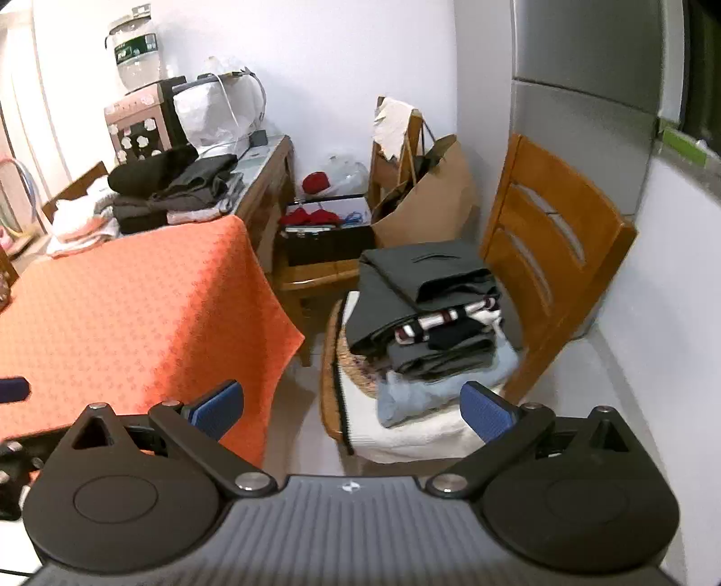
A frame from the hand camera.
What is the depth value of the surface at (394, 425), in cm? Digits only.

68.6

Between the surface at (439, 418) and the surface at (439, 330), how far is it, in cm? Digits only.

21.6

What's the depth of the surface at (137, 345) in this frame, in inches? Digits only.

15.6

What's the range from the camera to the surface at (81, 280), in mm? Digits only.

554

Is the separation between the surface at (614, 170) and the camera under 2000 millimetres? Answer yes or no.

Yes.

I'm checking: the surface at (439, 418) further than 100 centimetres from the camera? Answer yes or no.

No.

